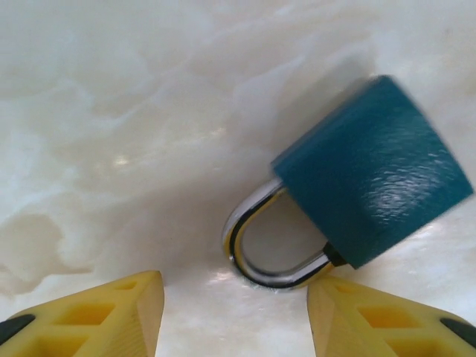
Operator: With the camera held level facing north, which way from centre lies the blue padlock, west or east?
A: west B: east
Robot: B
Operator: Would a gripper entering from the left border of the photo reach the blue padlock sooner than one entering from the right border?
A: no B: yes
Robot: A
